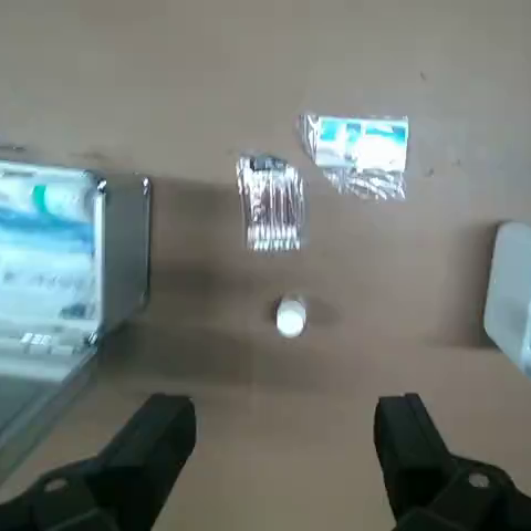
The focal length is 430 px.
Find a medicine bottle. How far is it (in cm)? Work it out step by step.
Position in the image: (290, 316)
Opposite edges: (276, 316), (305, 316)
Size in the image = 305 - 276 = 29 px
Real size ≈ 3.3 cm
Depth = focal length · real size / size in the image = 430 · 3.3 / 29 = 48.9 cm
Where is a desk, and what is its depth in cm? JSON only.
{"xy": [487, 66], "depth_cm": 45.8}
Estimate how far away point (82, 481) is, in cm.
8.8
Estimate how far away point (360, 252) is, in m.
0.508
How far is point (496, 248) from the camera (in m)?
0.490
